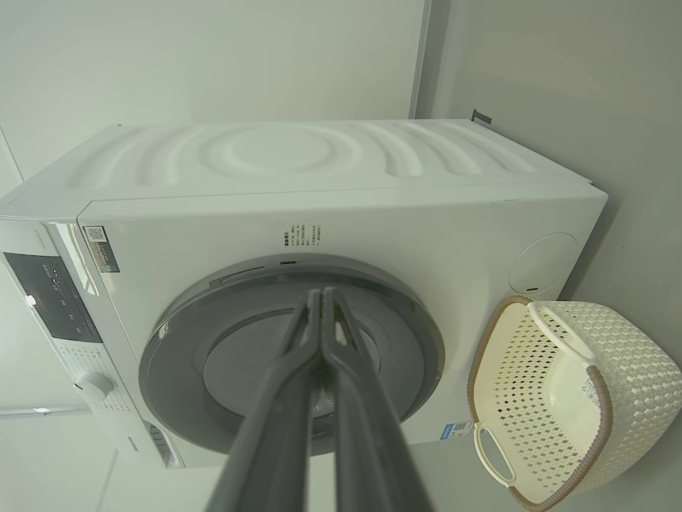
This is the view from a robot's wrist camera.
The distance between the lens and pixel (362, 186) is 460 mm.
The camera's distance to pixel (142, 143) comes out to 544 mm.
The camera depth at pixel (573, 369) is 578 mm.
In camera coordinates, pixel (645, 379) has a depth of 403 mm.
From the lens, pixel (251, 313) is about 470 mm away.
Pixel (484, 129) lies at roughly 751 mm from the camera.
The camera depth at pixel (159, 438) is 620 mm.
The Euclidean distance from pixel (362, 186) to pixel (573, 369) measures 461 mm.
